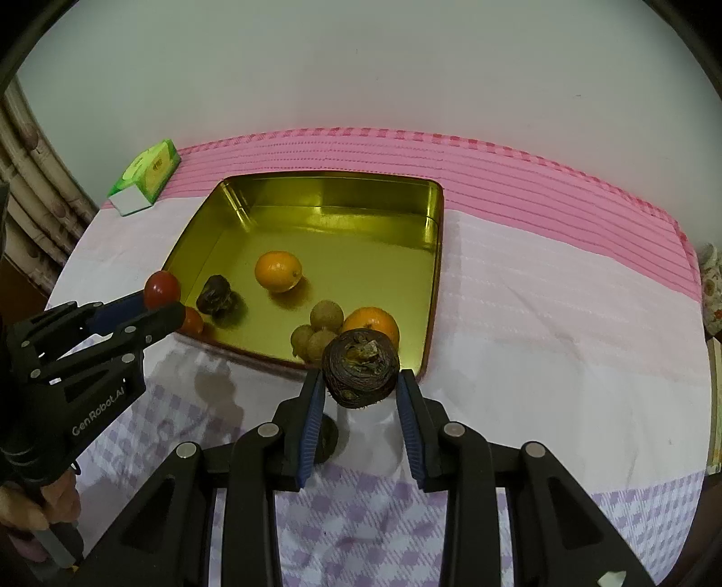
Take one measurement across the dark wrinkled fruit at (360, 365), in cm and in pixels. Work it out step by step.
Actual size ≈ 3.2 cm
Opposite edges: (347, 331), (374, 402)
Size in the image = √((374 − 347)² + (402 − 331)²) = 76 px
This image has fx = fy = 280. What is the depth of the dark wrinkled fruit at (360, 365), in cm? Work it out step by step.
Distance = focal length × actual size ÷ size in the image = 280 × 3.2 ÷ 76 = 11.8 cm
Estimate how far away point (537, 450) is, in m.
0.063
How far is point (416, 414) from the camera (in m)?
0.086
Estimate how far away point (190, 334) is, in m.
0.182
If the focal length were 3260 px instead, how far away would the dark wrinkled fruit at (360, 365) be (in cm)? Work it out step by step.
Distance = focal length × actual size ÷ size in the image = 3260 × 3.2 ÷ 76 = 137.3 cm
